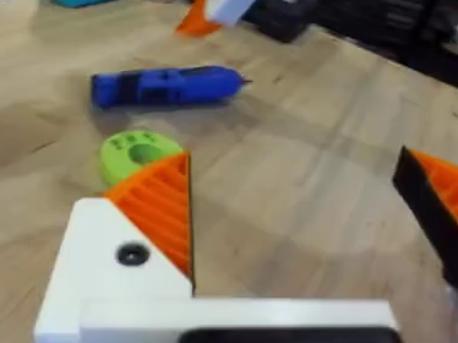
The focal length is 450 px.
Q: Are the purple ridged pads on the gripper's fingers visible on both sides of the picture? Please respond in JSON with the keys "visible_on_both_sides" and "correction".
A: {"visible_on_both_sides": true, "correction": "The ridged pads are orange, not purple."}
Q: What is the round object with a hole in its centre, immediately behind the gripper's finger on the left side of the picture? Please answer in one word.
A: Disc
Q: How far from the disc at (140,154) is the object at (165,86)? [inches] A rough figure will do. Tell me briefly.
A: It's about 4 inches.
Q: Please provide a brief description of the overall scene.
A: A gripper with white and black parts and orange ridged pads is held open over a light wooden surface. A green disc with a central hole lies behind the left finger, and an elongated blue object with a dark tip lies beyond it. Further blurred objects, including some dark ones, appear along the top of the picture.
